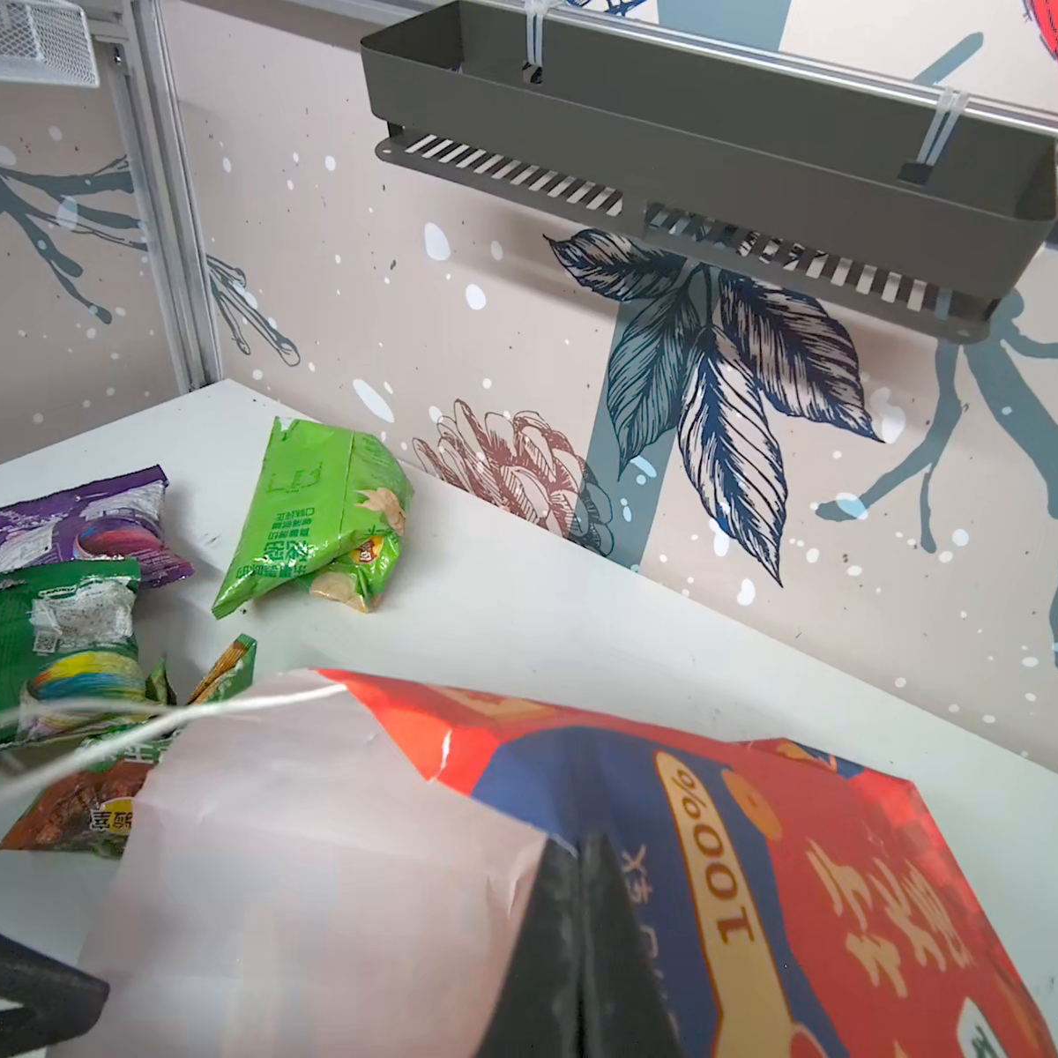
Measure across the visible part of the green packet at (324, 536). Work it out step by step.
Real size ≈ 13.1 cm
Endpoints: (248, 511), (396, 560)
Size in pixels = √((396 − 248)² + (560 − 511)²) = 156 px
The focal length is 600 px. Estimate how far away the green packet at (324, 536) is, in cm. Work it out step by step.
Depth = focal length × real size / size in pixels = 600 × 13.1 / 156 = 50.4 cm
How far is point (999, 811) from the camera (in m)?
0.488
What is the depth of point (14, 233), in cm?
58.8
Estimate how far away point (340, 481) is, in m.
0.524
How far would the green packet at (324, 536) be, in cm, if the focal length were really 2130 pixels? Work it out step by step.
Depth = focal length × real size / size in pixels = 2130 × 13.1 / 156 = 178.9 cm
